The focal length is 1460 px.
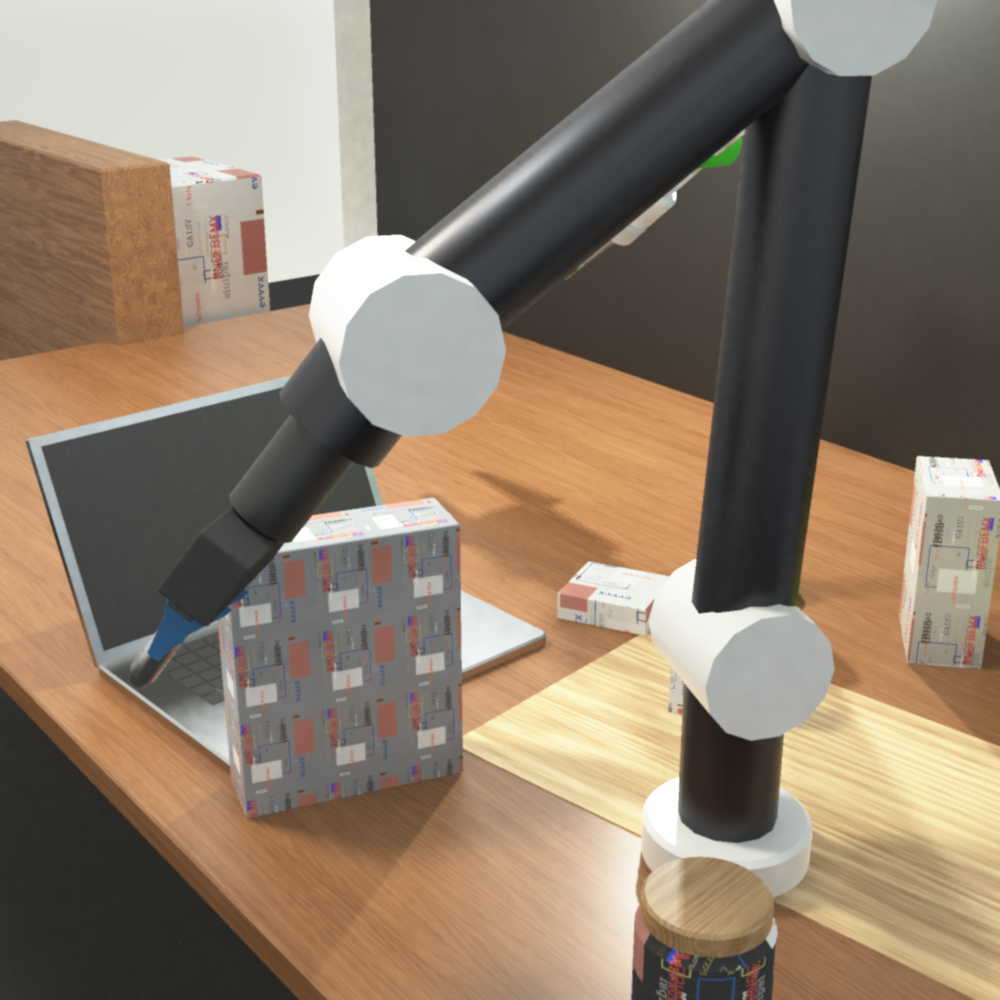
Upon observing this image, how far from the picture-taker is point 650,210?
1.537 m

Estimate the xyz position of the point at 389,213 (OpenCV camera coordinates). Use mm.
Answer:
(-190, -493, 2509)

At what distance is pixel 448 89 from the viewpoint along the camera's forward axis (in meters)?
2.297

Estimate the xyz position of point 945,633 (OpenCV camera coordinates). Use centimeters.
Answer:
(39.4, 11.8, 129.0)

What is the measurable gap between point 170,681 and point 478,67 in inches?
50.87

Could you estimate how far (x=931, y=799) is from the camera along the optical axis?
1107mm

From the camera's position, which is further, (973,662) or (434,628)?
(973,662)

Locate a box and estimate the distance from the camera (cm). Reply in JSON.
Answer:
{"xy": [347, 660], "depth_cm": 107.0}

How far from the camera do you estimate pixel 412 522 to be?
3.502 feet

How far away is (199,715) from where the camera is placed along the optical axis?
1202 millimetres

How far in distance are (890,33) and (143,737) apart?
784 mm

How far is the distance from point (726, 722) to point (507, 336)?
1433 mm

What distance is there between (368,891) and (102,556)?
1.478 ft

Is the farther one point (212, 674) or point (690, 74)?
point (212, 674)

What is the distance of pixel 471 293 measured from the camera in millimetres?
765

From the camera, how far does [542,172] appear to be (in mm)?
788

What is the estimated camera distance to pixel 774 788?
99.6 cm

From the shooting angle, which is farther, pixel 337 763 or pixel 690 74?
pixel 337 763
